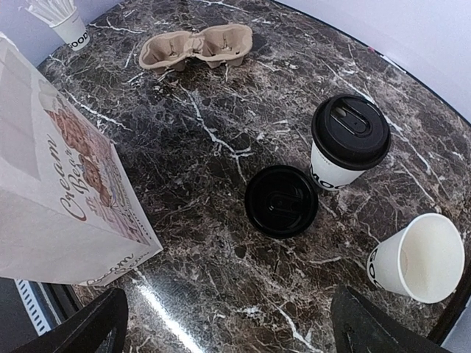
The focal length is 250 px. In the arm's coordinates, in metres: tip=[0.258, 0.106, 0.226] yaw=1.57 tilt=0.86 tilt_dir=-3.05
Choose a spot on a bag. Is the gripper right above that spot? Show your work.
Bag: pixel (76, 227)
Going straight down, the gripper lands at: (249, 287)
Error right in the image ≈ -0.120 m
Error up in the image ≈ 0.041 m
Image right, in the arm's axes = (cos(yaw), sin(yaw)) = (cos(1.57), sin(1.57)) = (0.001, 1.000)
Image up, in the arm's axes = (-sin(yaw), cos(yaw)) = (-1.000, 0.001)
Move = error right * image right + error up * image up = -0.120 * (0.001, 1.000) + 0.041 * (-1.000, 0.001) = (-0.041, -0.120) m
Goal = tip + move = (0.258, 0.106) + (-0.041, -0.120) = (0.217, -0.014) m
Length of the move = sqrt((-0.041)^2 + (-0.120)^2) = 0.127 m
Lined up (within 0.02 m)? 0.127 >= 0.02, so no
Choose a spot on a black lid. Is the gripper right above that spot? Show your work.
Black lid: pixel (280, 194)
Going straight down, the gripper lands at: (249, 287)
Error right in the image ≈ 0.043 m
Error up in the image ≈ 0.113 m
Image right, in the arm's axes = (cos(yaw), sin(yaw)) = (cos(1.57), sin(1.57)) = (0.001, 1.000)
Image up, in the arm's axes = (-sin(yaw), cos(yaw)) = (-1.000, 0.001)
Move = error right * image right + error up * image up = 0.043 * (0.001, 1.000) + 0.113 * (-1.000, 0.001) = (-0.113, 0.043) m
Goal = tip + move = (0.258, 0.106) + (-0.113, 0.043) = (0.145, 0.149) m
Length of the move = sqrt((-0.113)^2 + 0.043^2) = 0.121 m
Lined up (within 0.02 m)? 0.121 >= 0.02, so no
